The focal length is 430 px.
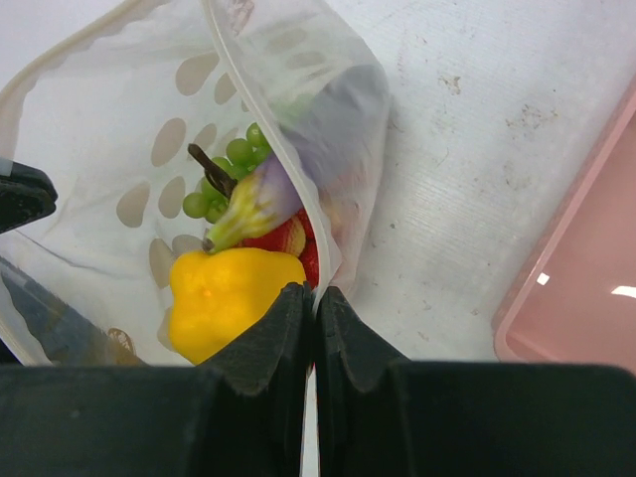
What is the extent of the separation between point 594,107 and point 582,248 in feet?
0.360

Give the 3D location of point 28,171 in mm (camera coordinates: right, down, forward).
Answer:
(-110, -25, 163)

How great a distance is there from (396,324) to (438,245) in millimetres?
73

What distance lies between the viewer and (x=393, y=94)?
0.366 meters

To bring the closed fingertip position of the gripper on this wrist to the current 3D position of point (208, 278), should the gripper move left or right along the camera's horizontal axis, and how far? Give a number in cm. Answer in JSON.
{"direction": "left", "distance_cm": 4.7}

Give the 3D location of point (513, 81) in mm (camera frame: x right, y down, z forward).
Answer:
(157, -126, 344)

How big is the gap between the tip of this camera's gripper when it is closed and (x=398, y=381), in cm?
11.2

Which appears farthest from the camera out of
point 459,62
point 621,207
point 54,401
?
point 459,62

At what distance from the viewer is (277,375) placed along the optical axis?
0.243 ft

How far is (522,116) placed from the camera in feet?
1.117

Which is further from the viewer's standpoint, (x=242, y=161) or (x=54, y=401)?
(x=242, y=161)

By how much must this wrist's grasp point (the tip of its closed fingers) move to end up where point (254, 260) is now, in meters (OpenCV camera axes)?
(-0.026, -0.008, 0.047)

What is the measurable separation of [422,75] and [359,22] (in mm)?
75

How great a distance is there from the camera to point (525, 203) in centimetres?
33.6

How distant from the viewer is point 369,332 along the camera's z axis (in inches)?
3.84

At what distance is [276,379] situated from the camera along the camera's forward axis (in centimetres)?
7.2

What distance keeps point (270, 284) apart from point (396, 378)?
16.5 cm

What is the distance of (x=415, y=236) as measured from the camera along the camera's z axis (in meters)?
0.354

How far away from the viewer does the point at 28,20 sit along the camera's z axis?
1.538 ft

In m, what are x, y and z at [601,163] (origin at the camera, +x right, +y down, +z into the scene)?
(0.167, -0.044, 0.251)

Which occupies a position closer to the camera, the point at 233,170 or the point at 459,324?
the point at 233,170

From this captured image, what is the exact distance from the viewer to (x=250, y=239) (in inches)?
8.65

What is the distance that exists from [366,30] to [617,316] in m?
0.305

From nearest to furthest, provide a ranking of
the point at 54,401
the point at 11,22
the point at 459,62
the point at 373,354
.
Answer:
the point at 54,401, the point at 373,354, the point at 459,62, the point at 11,22

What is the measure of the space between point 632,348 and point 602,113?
0.580 feet

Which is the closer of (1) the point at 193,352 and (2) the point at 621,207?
(1) the point at 193,352

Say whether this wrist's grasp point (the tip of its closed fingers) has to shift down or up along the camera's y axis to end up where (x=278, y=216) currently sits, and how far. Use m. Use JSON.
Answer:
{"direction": "up", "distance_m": 0.029}
